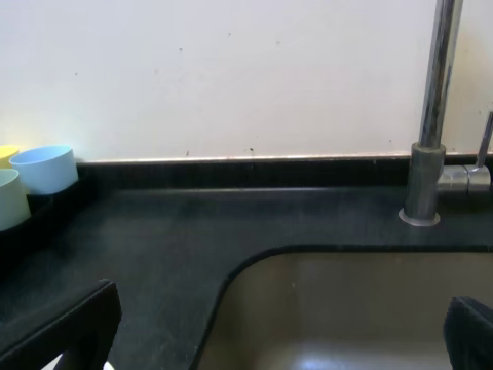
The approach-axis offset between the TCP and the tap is 12 inches.
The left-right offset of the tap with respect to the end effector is 6 inches to the right.
